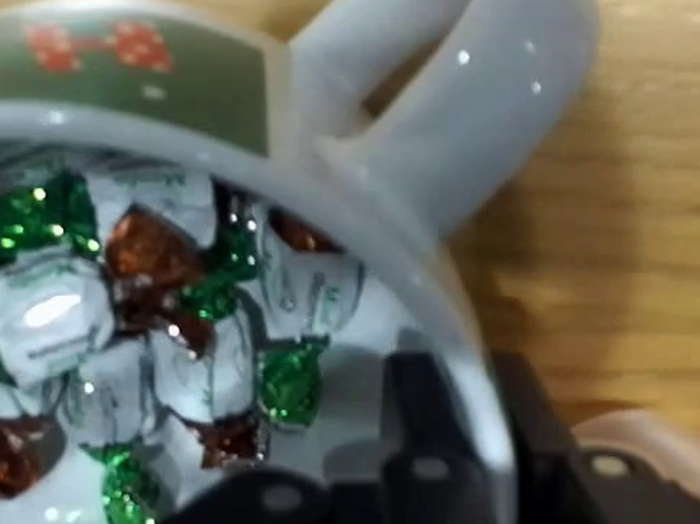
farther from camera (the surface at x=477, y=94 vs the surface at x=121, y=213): the surface at x=121, y=213
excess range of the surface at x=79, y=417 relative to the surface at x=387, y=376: 3.3 centimeters
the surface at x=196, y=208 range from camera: 18.1 centimeters
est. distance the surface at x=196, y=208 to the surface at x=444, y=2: 5.4 centimeters
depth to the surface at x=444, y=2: 18.0 centimeters
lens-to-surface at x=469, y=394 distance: 13.5 centimeters
